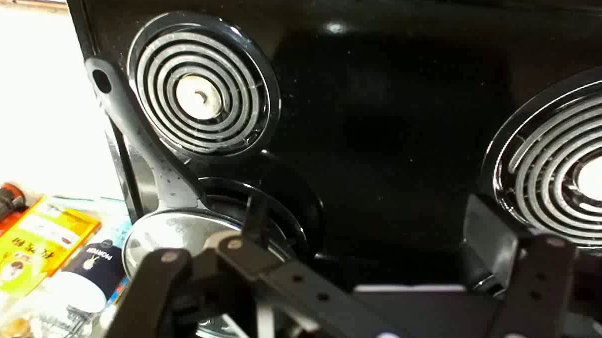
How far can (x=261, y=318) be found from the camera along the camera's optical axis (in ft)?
0.322

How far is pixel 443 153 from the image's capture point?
0.412 metres

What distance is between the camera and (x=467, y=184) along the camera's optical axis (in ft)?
1.402

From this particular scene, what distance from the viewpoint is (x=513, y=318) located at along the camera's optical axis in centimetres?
7.6

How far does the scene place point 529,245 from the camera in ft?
0.395

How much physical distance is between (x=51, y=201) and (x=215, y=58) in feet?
1.605

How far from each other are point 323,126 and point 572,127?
24.9 cm

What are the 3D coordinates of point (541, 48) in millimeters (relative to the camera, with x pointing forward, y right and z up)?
(333, 217, 110)

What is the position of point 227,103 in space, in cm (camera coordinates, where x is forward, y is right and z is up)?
(42.2, -8.4, 7.5)

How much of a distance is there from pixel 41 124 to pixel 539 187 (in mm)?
699

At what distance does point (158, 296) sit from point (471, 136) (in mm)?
379

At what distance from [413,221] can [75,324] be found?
53.7 centimetres

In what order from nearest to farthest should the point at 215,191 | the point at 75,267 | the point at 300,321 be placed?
the point at 300,321
the point at 215,191
the point at 75,267

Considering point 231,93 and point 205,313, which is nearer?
point 205,313

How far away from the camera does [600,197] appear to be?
393mm

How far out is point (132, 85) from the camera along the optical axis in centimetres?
43.8

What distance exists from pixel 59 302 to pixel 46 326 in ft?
0.120

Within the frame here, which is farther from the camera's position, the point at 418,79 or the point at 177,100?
the point at 177,100

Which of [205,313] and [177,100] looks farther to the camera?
[177,100]

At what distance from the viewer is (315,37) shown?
1.215 feet

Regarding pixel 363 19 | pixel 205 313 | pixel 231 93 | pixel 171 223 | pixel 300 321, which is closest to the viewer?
pixel 300 321

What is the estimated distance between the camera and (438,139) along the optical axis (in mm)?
404

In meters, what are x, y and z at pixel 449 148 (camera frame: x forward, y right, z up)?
(0.407, 0.165, 0.023)
